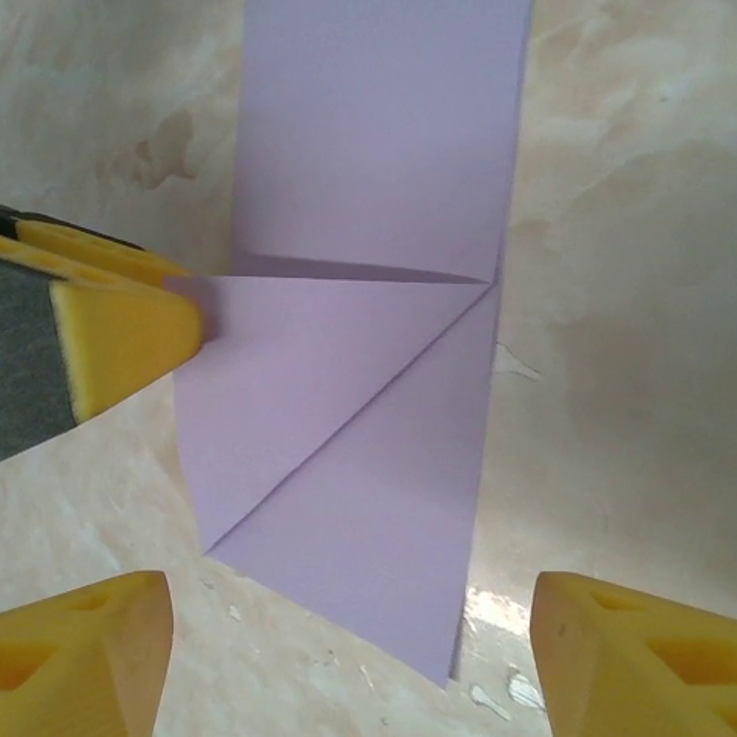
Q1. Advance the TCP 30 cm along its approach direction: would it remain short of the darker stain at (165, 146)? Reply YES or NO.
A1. NO

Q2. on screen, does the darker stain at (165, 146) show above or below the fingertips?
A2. above

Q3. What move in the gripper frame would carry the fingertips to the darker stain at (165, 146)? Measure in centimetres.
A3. left by 7.0 cm; up by 5.1 cm; forward by 17.5 cm

